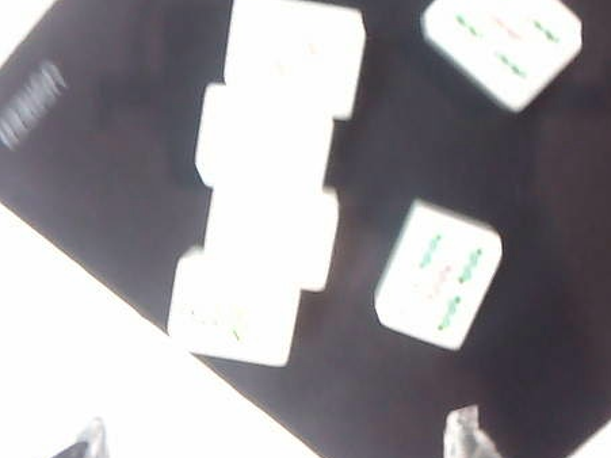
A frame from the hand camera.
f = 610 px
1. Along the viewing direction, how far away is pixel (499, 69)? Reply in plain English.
Relative to the camera, pixel (499, 69) sits at a depth of 20.8 centimetres.
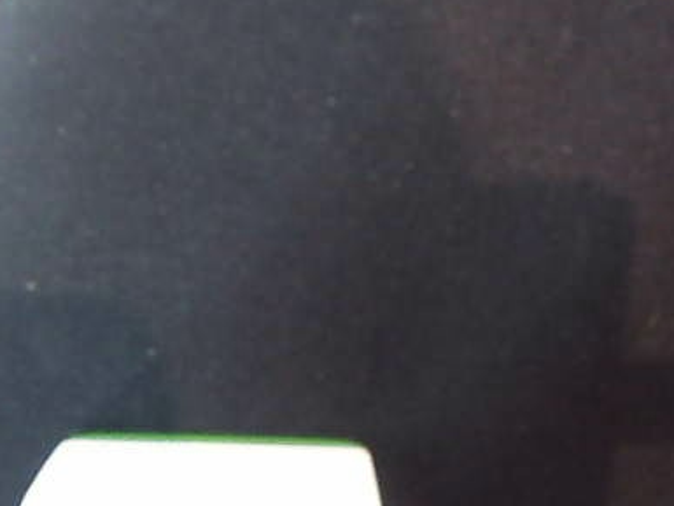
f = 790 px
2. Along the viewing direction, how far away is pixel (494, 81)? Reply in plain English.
Relative to the camera, pixel (494, 81) sits at a depth of 10.9 centimetres.
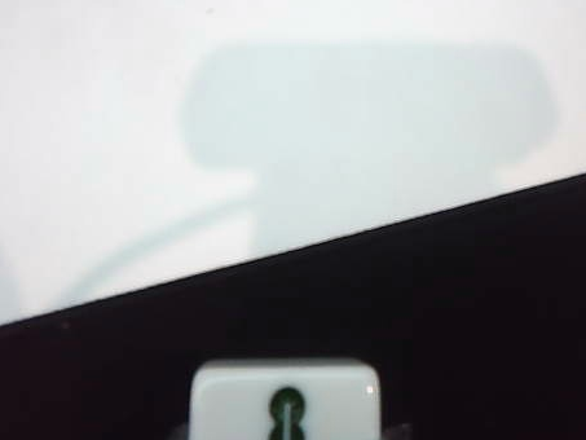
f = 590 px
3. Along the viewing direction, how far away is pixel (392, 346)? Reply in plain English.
Relative to the camera, pixel (392, 346) sits at a depth of 12.8 centimetres.
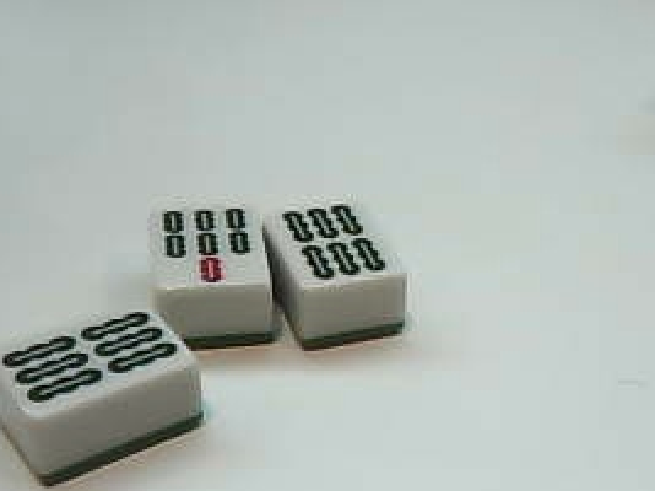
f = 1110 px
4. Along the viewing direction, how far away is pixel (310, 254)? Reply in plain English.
Relative to the camera, pixel (310, 254) sits at a depth of 34.2 centimetres.
